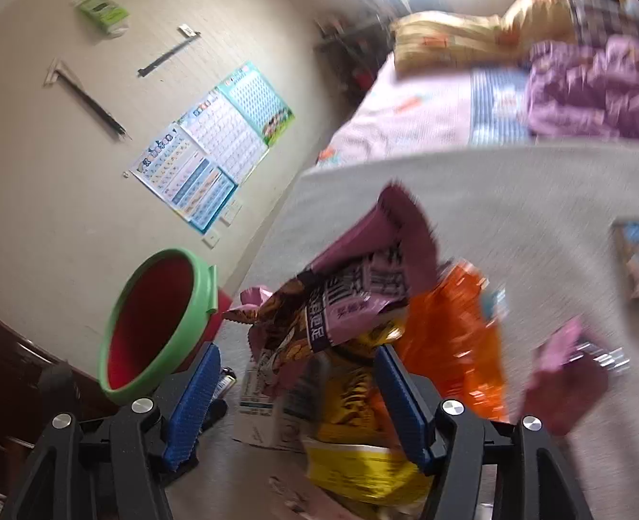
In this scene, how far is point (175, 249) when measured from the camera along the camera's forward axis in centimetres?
37.5

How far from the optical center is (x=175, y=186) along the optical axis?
1357 millimetres

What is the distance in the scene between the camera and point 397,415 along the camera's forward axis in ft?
0.270

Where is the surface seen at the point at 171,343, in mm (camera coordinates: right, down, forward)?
(-147, 83, 258)

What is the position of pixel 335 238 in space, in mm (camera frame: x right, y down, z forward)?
(17, -23, 313)

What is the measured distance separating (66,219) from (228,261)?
0.942 metres

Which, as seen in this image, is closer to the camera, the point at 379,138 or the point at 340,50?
the point at 379,138

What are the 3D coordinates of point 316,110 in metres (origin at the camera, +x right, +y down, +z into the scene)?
(-0.006, -1.206, 2.150)

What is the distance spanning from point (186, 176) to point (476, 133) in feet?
4.447

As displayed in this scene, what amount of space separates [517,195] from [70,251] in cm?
148.7

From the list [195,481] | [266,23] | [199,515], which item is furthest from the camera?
[266,23]

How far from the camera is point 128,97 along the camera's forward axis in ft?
3.533

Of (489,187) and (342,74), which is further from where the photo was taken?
(342,74)

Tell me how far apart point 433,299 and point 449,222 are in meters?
0.110

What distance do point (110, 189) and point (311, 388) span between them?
1385 mm

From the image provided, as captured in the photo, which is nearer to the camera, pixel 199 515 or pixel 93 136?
pixel 199 515

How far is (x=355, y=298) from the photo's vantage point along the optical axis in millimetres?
133

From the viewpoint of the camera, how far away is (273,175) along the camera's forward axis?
186.3 cm

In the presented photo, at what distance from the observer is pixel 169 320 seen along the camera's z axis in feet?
1.392

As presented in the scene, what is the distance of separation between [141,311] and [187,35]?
1.750 meters

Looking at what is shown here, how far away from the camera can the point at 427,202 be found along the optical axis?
276 mm

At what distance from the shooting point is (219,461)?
8.33 inches

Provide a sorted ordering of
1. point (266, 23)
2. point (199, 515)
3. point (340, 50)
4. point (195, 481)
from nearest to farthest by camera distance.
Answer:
point (199, 515) → point (195, 481) → point (266, 23) → point (340, 50)
